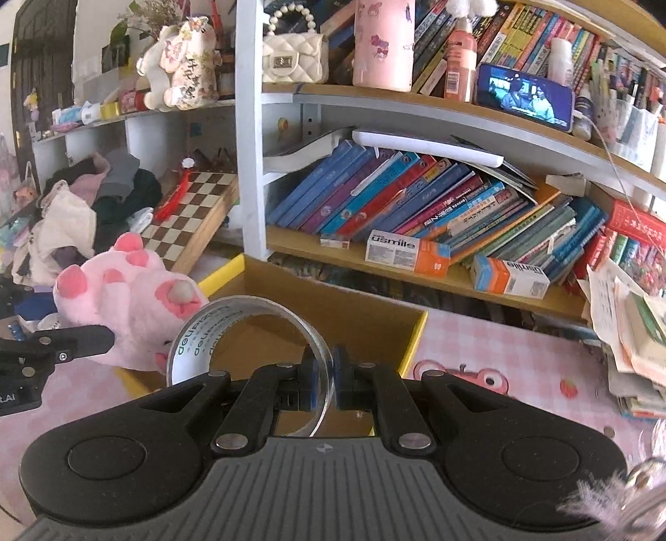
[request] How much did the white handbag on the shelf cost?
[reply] Can't tell from the photo.
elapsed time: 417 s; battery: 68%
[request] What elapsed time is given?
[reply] 417 s
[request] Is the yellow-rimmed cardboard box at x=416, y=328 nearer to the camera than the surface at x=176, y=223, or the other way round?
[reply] the yellow-rimmed cardboard box at x=416, y=328
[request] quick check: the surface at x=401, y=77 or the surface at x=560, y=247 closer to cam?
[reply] the surface at x=401, y=77
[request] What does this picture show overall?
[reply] A black robotic gripper is in front of a roll of tape and an open cardboard box on a pink checked cloth, with a pink plush toy and shelves full of books nearby.
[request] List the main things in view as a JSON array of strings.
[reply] ["black gripper", "roll of tape", "open cardboard box", "pink plush toy", "books", "shelves", "white handbag", "phone", "checkered board", "pile of clothes", "pink checked cloth"]
